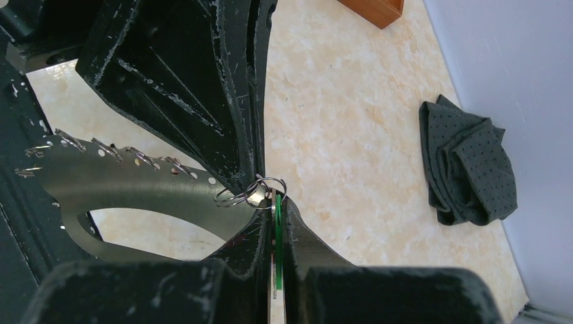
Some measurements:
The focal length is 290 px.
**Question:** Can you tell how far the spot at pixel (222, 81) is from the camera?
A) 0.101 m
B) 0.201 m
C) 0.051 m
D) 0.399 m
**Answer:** A) 0.101 m

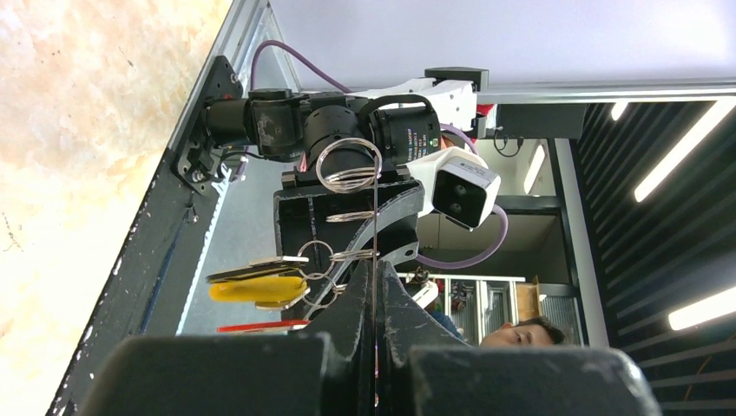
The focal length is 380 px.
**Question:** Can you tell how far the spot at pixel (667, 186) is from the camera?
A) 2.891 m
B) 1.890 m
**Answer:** A) 2.891 m

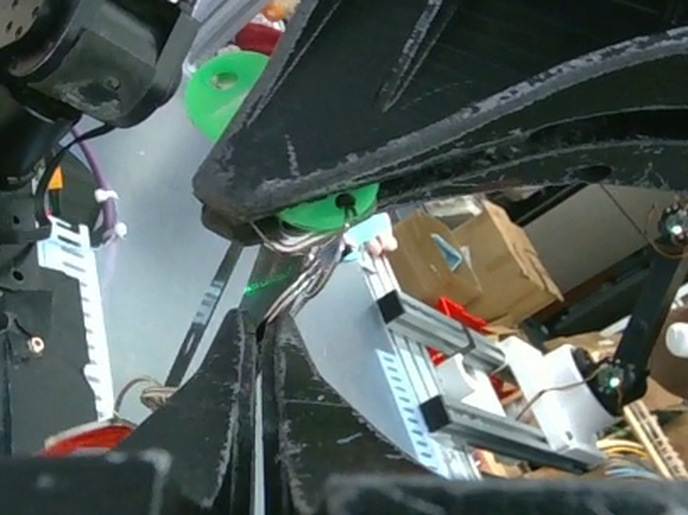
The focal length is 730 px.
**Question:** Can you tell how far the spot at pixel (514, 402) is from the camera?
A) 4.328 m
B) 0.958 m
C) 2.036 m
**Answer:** B) 0.958 m

